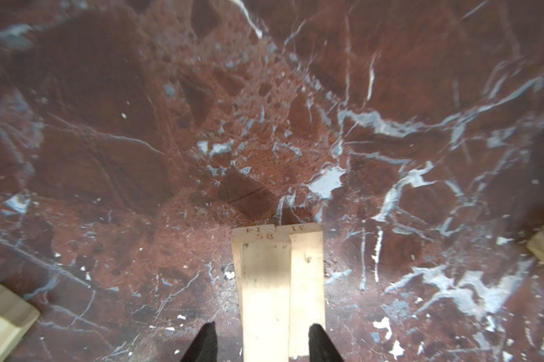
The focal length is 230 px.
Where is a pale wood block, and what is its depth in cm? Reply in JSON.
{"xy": [261, 246], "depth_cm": 11.0}
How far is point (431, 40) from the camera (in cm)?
11.9
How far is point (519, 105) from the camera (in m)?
0.128
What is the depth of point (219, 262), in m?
0.143
